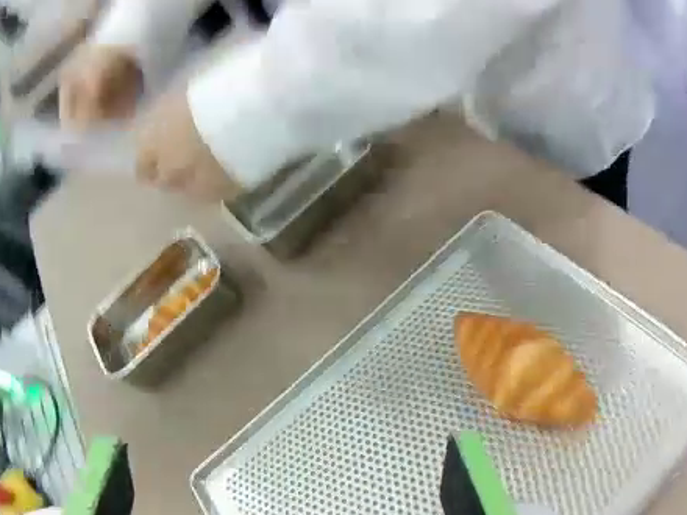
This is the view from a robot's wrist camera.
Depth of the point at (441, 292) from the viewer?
The camera is 21.3 inches from the point at (441, 292).
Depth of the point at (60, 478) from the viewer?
The camera is 30.9 inches from the point at (60, 478).
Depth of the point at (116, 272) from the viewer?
The camera is 31.1 inches from the point at (116, 272).
